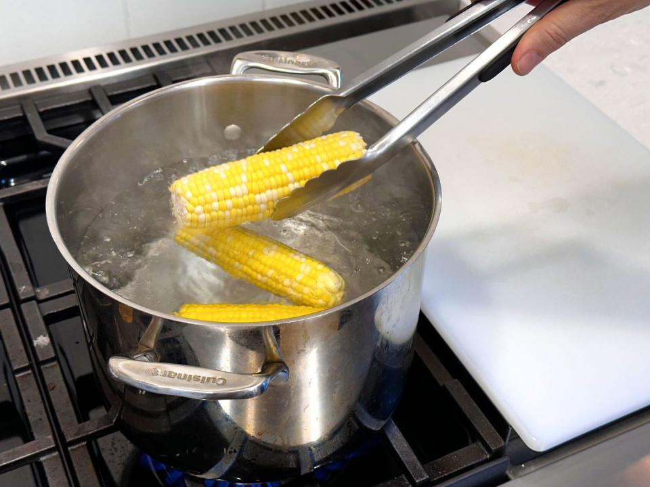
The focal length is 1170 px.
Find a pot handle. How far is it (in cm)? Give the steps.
Pixel: (193, 375)
Edge pixels: (108, 369), (288, 376)
Apparent size = √((288 - 108)² + (376 - 369)²) = 180 px
True size ≈ 11.0 cm
Distance = focal length · true size / apparent size = 1170 · 11.0 / 180 = 71.5 cm
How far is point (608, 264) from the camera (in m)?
1.007
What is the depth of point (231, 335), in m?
0.722
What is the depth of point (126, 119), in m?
0.920
